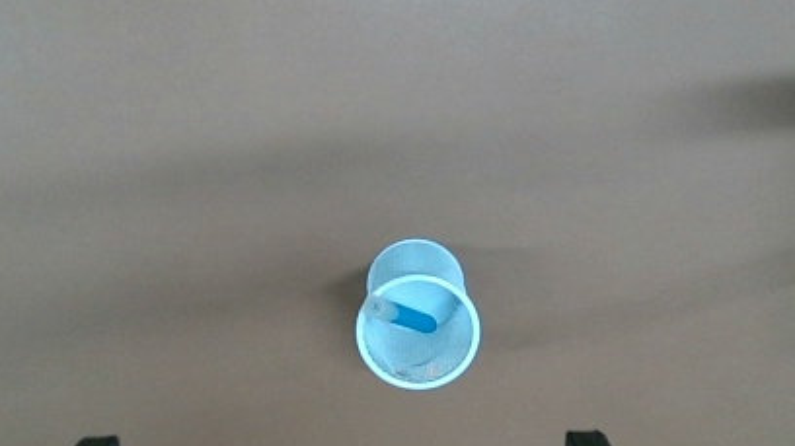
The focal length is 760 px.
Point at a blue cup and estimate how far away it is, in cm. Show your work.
Location: (419, 337)
Opposite edges: (417, 240), (417, 390)
Size in pixels = 390 - 240 = 150 px
Physical size ≈ 12.4 cm
Distance = focal length · physical size / size in pixels = 760 · 12.4 / 150 = 62.8 cm
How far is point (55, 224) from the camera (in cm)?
63.4
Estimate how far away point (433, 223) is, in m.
0.63
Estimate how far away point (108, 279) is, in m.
0.64
